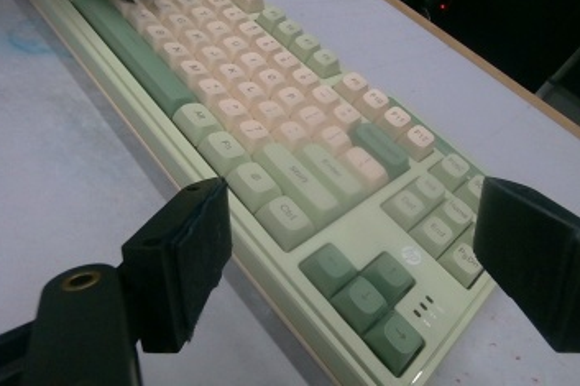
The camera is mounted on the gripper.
<question>Cropping in from just one edge, from which edge, top or bottom, would the green space bar survive longer than the Ctrl key @ (280, 215)?</question>
<answer>Bottom.</answer>
<question>If this photo were rotated 180 degrees, which would then sit nearer the top edge, the green space bar or the Ctrl key @ (280, 215)?</question>
<answer>The Ctrl key.</answer>
<question>If the wrist camera were aimed at the green space bar, which way should it pan to aim at the Ctrl key @ (280, 215), right or left?</question>
<answer>Right.</answer>
<question>Is the right half of the image free of the green space bar?</question>
<answer>Yes.</answer>
